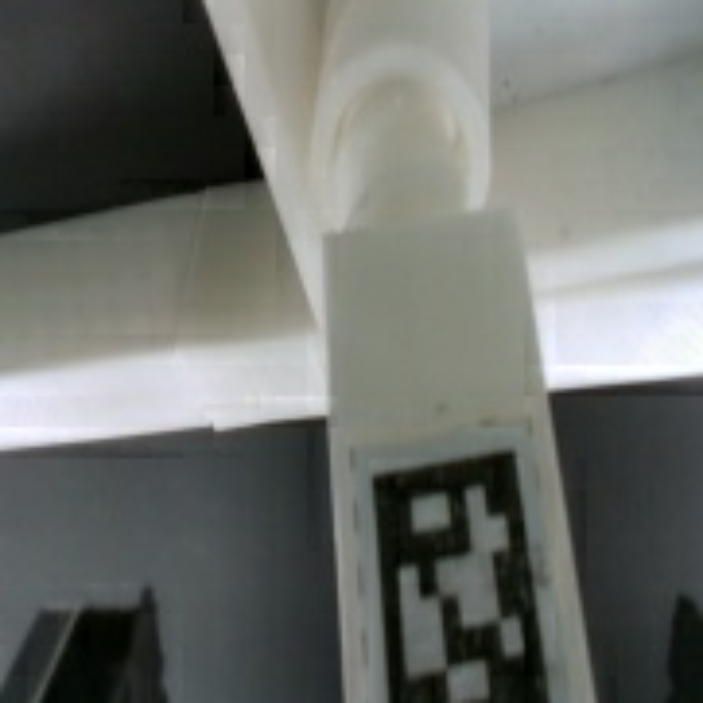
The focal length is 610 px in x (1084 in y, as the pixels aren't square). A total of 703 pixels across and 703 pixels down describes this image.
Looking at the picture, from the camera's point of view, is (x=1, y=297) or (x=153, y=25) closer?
(x=153, y=25)

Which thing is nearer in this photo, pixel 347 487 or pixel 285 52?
pixel 347 487

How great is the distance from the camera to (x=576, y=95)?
130 millimetres

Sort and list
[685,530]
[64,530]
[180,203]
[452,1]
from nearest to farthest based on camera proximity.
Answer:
[452,1] < [180,203] < [685,530] < [64,530]

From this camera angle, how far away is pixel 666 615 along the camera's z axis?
0.888 feet

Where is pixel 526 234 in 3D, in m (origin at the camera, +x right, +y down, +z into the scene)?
(0.035, -0.013, 0.122)

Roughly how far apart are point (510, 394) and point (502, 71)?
0.06m

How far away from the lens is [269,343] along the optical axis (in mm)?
144

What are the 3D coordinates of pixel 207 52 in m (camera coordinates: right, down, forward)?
(-0.033, -0.039, 0.143)

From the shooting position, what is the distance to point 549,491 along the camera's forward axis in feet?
0.27

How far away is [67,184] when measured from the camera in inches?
6.72

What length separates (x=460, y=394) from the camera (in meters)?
0.09

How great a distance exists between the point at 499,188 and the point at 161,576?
232mm

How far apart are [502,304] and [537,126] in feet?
0.17

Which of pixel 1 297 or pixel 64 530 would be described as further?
pixel 64 530

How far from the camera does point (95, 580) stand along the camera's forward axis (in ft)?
1.04

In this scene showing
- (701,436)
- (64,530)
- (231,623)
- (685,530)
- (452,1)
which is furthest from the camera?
(231,623)

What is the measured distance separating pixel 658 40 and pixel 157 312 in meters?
0.12

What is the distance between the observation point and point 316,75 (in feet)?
0.40

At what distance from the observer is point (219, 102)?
15.1 cm

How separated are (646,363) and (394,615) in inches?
3.16

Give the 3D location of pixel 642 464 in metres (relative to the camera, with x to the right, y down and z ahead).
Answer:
(0.102, 0.022, 0.212)

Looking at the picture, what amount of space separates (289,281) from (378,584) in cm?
7.4
